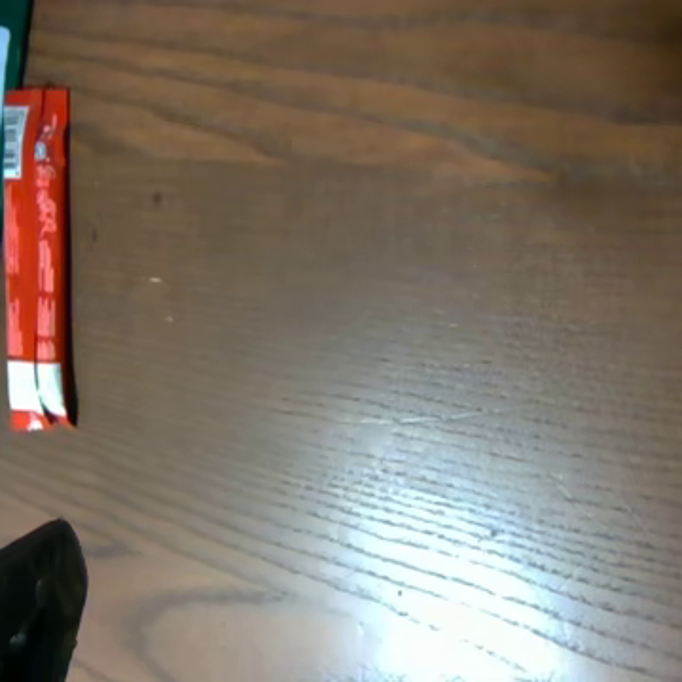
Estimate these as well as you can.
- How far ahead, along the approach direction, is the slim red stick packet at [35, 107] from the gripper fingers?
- 21.8 cm.
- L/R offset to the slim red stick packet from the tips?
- Left by 15.4 cm.
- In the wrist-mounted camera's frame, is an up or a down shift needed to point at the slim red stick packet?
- Up.
